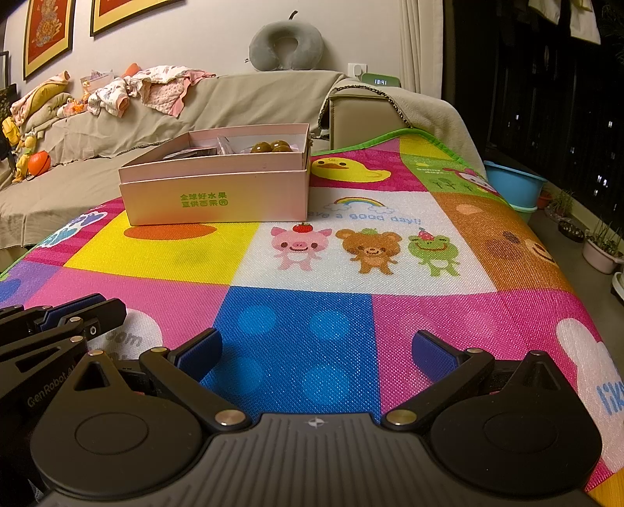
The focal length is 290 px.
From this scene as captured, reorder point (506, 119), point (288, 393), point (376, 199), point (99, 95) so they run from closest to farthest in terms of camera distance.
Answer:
point (288, 393) → point (376, 199) → point (99, 95) → point (506, 119)

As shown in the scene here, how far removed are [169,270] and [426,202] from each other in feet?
0.920

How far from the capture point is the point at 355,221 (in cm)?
27.8

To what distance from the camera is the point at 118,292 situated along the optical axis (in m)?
0.187

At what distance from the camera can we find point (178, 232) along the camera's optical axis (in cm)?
26.2

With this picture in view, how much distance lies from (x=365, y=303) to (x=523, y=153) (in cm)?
315.6

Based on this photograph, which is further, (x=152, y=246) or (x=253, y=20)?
(x=253, y=20)

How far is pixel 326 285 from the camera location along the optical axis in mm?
199

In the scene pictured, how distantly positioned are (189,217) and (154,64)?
147.3 centimetres

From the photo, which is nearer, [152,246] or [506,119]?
[152,246]

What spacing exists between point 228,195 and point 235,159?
0.035m

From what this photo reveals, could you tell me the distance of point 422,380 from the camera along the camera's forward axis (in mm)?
134

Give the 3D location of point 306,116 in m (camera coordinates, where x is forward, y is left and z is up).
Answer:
(1.021, 0.038, 0.570)

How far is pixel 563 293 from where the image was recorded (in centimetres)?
17.5

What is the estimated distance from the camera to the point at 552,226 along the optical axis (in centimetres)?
157.4

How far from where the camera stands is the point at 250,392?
0.426ft

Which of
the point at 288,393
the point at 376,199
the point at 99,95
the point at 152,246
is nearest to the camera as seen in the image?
the point at 288,393

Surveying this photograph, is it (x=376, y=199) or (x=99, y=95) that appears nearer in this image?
(x=376, y=199)

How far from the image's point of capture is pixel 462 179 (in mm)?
399

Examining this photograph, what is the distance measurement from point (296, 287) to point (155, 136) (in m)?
1.278

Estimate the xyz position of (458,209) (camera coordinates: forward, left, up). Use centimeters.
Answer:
(30.4, -16.4, 6.3)

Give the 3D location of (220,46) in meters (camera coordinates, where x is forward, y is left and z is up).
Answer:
(1.040, 0.457, 1.034)

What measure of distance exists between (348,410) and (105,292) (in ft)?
0.652
